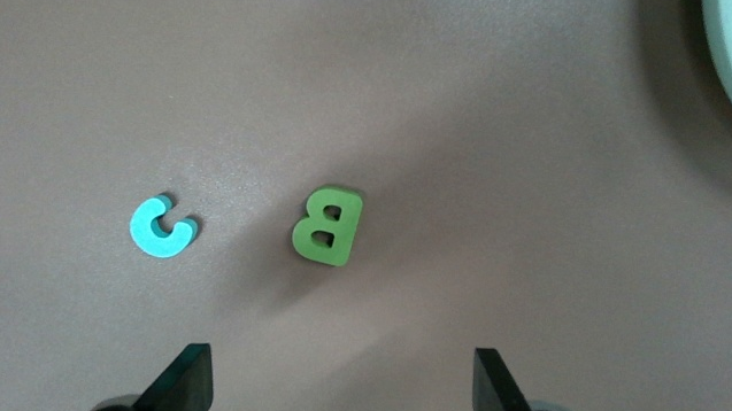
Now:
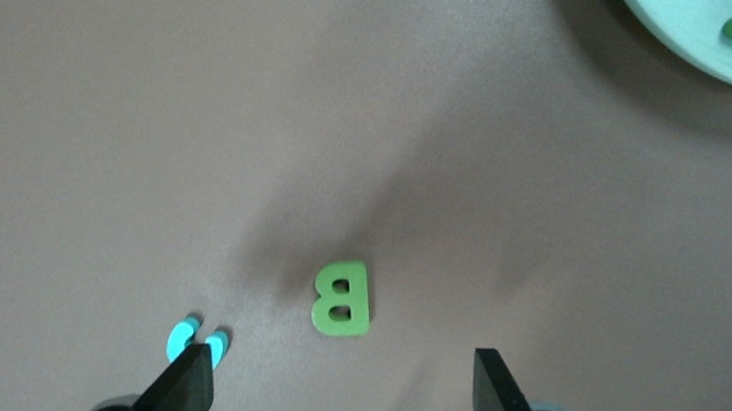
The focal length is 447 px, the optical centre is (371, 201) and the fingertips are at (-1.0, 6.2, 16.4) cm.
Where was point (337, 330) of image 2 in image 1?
[314, 254]
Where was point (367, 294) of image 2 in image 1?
[355, 228]
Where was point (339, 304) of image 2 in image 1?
[324, 230]
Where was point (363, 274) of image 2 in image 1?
[358, 209]
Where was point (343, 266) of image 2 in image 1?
[340, 194]
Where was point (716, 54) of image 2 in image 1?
out of view
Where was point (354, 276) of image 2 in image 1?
[348, 207]
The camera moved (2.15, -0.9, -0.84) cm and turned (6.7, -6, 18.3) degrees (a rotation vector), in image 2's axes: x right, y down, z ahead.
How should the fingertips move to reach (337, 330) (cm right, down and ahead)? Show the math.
In image 1: (314, 254)
Lens distortion: small
With the camera's turn undone = (314, 254) rotated by (-6.7, 6, -18.3) degrees = (388, 315)
Shift in x = 388 − 337 = 51 px
Pixels from centre = 388 − 371 = 17 px
Depth = (focal length × move right − pixels from centre × move ahead) / shift = (447 × 2.15 − 17 × (-0.84)) / 51 = (961.05 − (-14.28)) / 51 = 975.33 / 51 = 19.1 cm
Right of the camera = (x − centre x) × depth / focal length = (337 − 371) × 19.1 / 447 = -1.5 cm
Down from the camera = (y − centre y) × depth / focal length = (330 − 201) × 19.1 / 447 = 5.5 cm
From the fingertips = (right, down, depth) − fingertips = (-1.5, 5.5, 19.1) − (-1.0, 6.2, 16.4) = (-0.5, -0.7, 2.7) cm
Between the fingers? no
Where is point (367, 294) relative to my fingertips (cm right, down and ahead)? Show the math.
In image 1: (355, 228)
Lens distortion: small
With the camera's turn undone = (355, 228) rotated by (-6.7, 6, -18.3) degrees = (419, 277)
Shift in x = 419 − 367 = 52 px
Pixels from centre = 419 − 371 = 48 px
Depth = (focal length × move right − pixels from centre × move ahead) / shift = (447 × 2.15 − 48 × (-0.84)) / 52 = (961.05 − (-40.32)) / 52 = 1001.37 / 52 = 19.3 cm
Right of the camera = (x − centre x) × depth / focal length = (367 − 371) × 19.3 / 447 = -0.2 cm
Down from the camera = (y − centre y) × depth / focal length = (294 − 201) × 19.3 / 447 = 4.0 cm
From the fingertips = (right, down, depth) − fingertips = (-0.2, 4.0, 19.3) − (-1.0, 6.2, 16.4) = (0.8, -2.2, 2.9) cm
Between the fingers? no
